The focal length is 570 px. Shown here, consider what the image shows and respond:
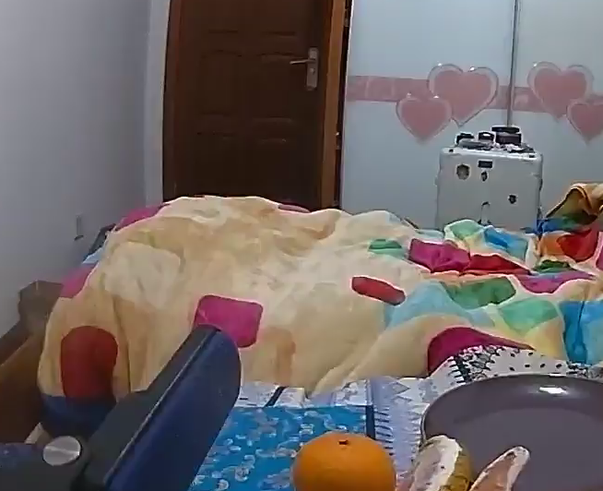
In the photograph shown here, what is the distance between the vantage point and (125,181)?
2.720 m

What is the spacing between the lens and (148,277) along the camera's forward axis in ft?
2.734

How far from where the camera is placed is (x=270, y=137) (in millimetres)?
2853

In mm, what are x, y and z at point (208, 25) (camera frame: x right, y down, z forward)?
(-525, -1089, 2752)

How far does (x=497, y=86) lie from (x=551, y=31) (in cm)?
33.1

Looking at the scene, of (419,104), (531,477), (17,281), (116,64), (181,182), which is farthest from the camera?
(181,182)

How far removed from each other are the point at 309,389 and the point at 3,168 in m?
1.410

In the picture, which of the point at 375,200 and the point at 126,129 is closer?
the point at 375,200

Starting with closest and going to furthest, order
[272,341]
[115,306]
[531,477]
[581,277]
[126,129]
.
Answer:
[531,477]
[272,341]
[115,306]
[581,277]
[126,129]

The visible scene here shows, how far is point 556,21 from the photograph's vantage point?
6.616 ft

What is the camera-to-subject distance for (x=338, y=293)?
0.794m

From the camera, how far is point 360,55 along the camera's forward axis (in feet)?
7.106

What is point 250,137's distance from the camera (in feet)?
9.418

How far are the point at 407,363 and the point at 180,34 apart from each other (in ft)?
8.424

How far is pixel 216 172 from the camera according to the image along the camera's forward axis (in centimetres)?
294.1

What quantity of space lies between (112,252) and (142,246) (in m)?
0.053

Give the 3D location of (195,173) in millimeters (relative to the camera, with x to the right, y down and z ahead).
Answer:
(-572, -361, 2957)

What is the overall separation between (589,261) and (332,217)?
55.7 centimetres

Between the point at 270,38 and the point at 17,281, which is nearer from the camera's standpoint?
the point at 17,281

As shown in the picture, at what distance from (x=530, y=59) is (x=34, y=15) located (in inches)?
75.21

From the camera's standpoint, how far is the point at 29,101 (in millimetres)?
1726

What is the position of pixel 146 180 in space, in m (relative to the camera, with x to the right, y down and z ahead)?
(-0.854, -0.320, 2.988)
